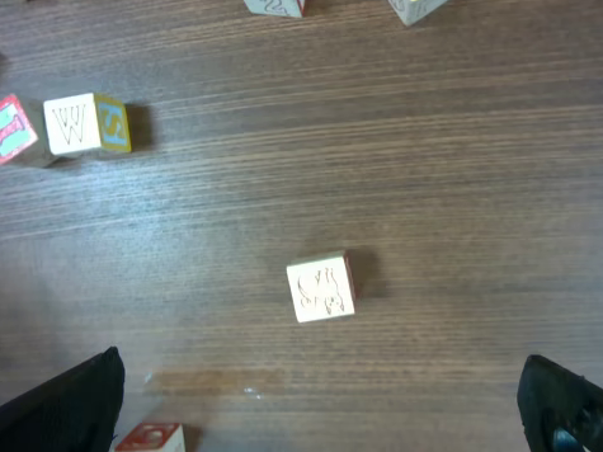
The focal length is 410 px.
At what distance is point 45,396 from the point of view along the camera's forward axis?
7.2 cm

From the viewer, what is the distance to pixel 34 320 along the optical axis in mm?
274

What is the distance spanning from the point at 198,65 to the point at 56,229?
13.7 centimetres

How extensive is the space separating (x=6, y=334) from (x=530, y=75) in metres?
0.357

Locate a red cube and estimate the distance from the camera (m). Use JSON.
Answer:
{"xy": [6, 130], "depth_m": 0.234}

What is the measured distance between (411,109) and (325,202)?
0.071 metres

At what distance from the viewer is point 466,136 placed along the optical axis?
0.730 feet

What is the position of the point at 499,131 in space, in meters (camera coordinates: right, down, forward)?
(0.109, -0.052, 0.220)

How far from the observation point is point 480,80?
0.220 m

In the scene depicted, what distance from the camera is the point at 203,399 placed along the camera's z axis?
25.8cm

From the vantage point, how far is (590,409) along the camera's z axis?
0.069 m

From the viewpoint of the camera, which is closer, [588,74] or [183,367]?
[588,74]

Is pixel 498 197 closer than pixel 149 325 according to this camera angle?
Yes

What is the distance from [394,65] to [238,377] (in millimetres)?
205

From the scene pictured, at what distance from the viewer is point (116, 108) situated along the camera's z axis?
24.1cm

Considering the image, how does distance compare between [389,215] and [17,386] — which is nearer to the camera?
[389,215]

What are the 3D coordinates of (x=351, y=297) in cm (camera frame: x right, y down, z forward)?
(2.5, 3.6, 20.8)

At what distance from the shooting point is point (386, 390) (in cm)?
23.9
